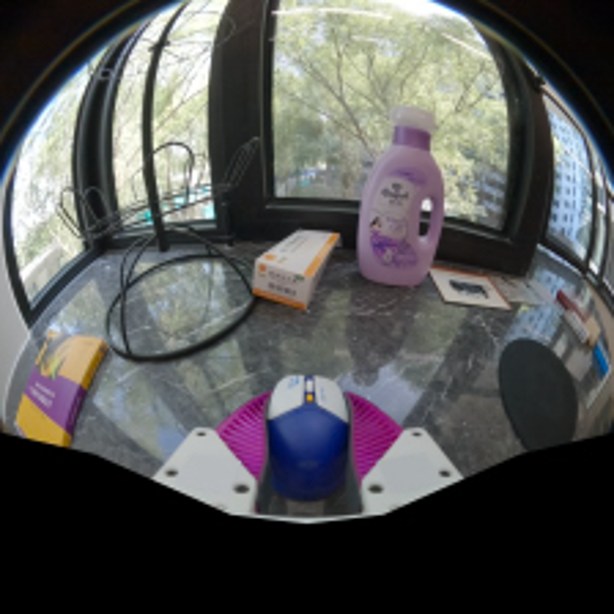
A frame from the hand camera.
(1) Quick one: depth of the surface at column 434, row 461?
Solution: 7.0 cm from the camera.
